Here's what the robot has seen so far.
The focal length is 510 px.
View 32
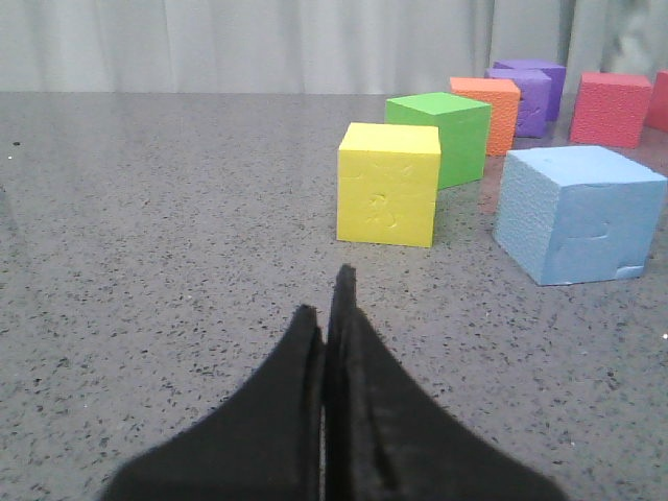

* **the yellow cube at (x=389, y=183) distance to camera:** 306 mm
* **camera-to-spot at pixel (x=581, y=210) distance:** 265 mm
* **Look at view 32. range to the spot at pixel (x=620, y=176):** 267 mm
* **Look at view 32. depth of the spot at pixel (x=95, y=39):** 707 mm
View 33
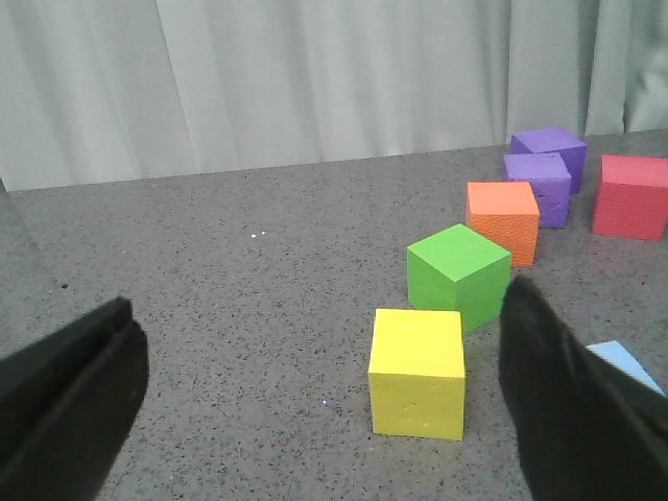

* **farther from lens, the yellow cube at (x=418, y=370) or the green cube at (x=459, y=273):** the green cube
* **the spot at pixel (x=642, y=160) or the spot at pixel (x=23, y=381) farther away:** the spot at pixel (x=642, y=160)
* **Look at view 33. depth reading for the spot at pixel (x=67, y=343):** 74 mm
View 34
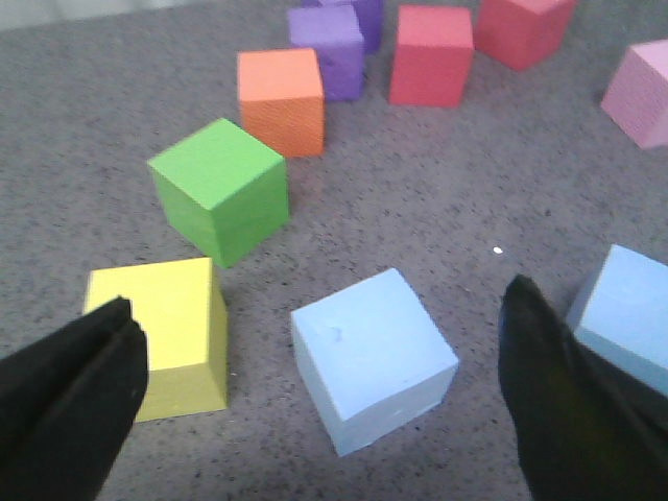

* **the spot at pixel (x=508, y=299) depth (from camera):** 100 mm
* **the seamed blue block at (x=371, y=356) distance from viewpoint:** 238 mm
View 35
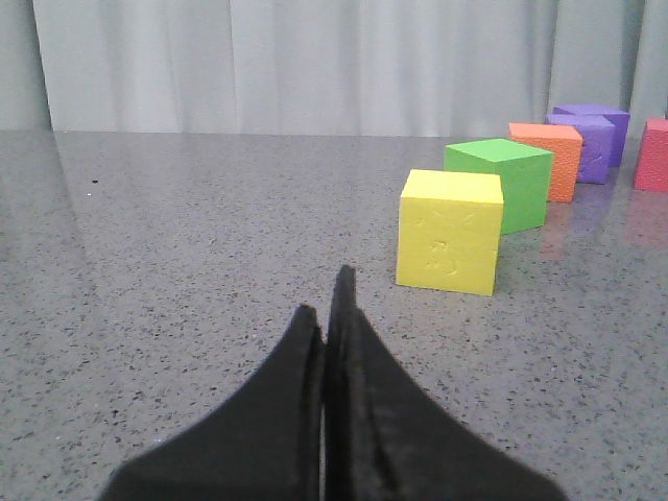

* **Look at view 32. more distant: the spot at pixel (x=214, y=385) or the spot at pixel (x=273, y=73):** the spot at pixel (x=273, y=73)
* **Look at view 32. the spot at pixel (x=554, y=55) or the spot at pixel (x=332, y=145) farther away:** the spot at pixel (x=554, y=55)
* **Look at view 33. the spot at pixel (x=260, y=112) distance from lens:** 707 mm
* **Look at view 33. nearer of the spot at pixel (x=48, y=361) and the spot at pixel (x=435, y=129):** the spot at pixel (x=48, y=361)
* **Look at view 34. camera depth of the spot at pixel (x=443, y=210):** 372 mm
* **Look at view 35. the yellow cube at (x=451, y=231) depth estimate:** 310 mm
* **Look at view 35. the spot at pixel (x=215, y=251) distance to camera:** 384 mm
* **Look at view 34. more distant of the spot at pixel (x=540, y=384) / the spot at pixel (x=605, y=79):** the spot at pixel (x=605, y=79)
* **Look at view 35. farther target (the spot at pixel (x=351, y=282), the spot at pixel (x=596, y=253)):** the spot at pixel (x=596, y=253)
